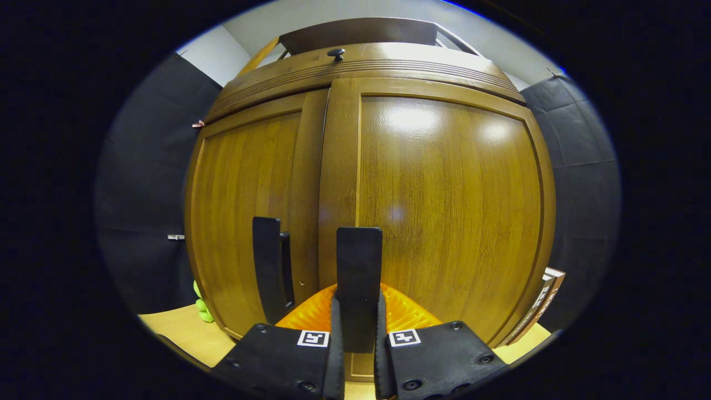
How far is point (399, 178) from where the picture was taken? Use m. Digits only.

0.159

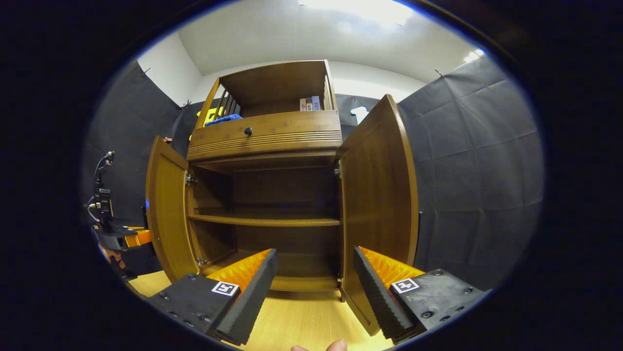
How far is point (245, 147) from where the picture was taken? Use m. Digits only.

0.453

